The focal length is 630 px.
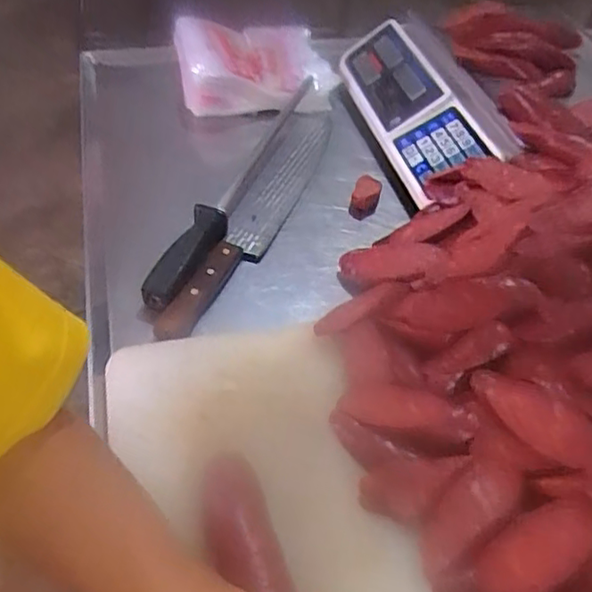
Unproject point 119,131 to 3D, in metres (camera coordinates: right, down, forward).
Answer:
(-0.225, -0.209, 0.802)

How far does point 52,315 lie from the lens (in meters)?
0.320

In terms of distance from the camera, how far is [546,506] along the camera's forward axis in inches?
15.39

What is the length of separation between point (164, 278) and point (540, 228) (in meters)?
0.316

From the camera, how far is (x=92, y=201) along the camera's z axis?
2.552 feet

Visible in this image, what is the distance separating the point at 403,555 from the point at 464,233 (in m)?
0.288

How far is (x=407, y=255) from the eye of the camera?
580 millimetres

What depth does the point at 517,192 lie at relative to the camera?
1.920 ft

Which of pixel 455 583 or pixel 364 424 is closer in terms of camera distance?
pixel 455 583

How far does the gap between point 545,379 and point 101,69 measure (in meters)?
0.691

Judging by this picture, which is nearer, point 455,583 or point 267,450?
point 455,583

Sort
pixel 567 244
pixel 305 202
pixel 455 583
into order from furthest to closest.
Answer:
1. pixel 305 202
2. pixel 567 244
3. pixel 455 583

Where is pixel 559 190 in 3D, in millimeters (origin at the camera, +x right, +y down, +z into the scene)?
(231, -93, 556)

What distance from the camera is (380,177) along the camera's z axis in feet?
2.325

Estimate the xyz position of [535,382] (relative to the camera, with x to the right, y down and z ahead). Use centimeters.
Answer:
(16.3, 5.9, 43.2)

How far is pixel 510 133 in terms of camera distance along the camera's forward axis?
671 mm

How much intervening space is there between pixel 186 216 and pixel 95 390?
0.893ft

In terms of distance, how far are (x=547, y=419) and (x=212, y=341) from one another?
259 mm

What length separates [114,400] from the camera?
48.1 cm

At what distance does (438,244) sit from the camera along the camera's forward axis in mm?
584

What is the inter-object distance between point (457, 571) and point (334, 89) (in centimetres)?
58.2

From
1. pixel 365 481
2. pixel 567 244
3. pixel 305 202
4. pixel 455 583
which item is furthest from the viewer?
pixel 305 202
